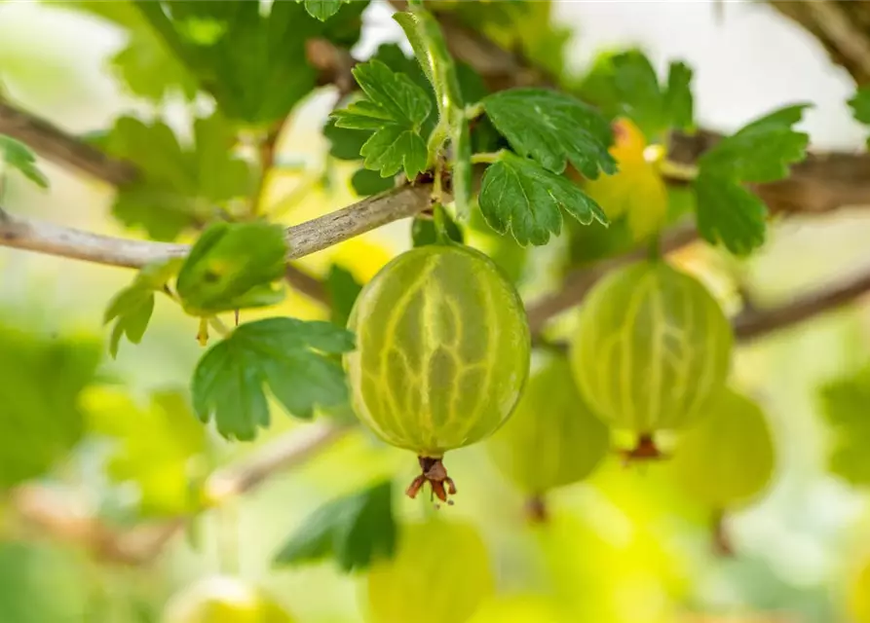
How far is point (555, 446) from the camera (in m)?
0.389
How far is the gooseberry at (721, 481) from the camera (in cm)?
41.0
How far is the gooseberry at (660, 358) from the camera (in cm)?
35.6
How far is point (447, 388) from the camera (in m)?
0.313
